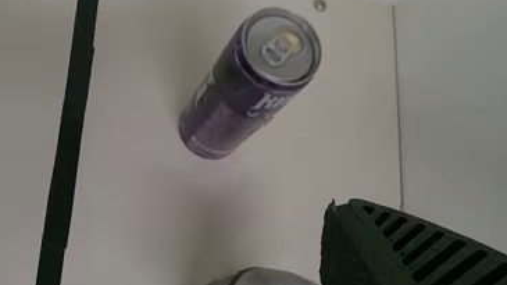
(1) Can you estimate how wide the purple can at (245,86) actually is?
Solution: 5.3 centimetres
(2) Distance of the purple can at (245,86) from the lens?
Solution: 34.9 centimetres
